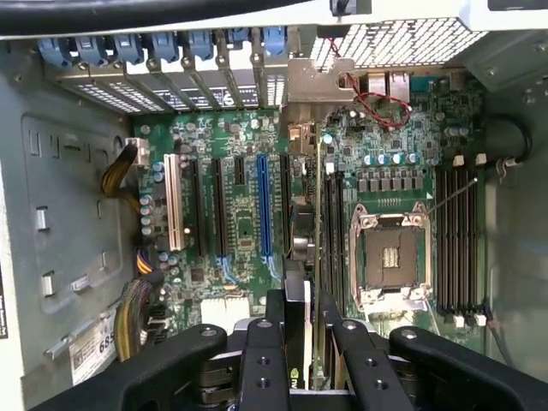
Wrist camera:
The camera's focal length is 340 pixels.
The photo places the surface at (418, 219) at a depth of 31 cm.
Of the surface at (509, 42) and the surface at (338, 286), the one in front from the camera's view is the surface at (509, 42).
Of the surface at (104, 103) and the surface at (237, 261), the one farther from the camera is the surface at (237, 261).
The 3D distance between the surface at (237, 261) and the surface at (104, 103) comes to 17 cm.
